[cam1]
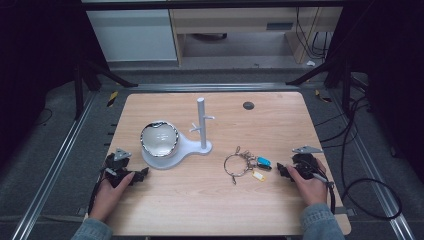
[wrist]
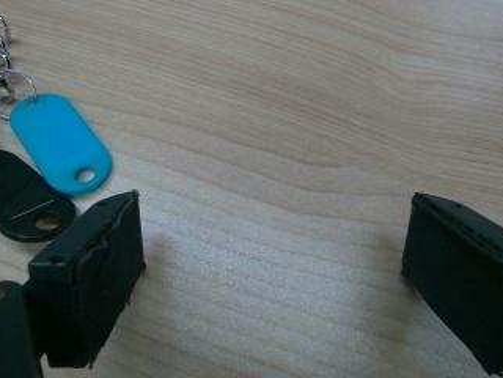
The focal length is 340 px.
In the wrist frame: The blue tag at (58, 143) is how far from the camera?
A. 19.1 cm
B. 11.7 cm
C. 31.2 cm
B. 11.7 cm
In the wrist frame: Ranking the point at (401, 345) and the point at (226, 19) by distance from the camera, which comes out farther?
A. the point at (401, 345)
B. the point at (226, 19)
B. the point at (226, 19)
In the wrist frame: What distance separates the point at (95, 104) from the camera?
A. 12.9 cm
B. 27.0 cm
A. 12.9 cm
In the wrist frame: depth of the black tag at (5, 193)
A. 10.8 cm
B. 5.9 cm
A. 10.8 cm
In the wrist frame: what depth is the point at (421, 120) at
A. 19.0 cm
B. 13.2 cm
B. 13.2 cm
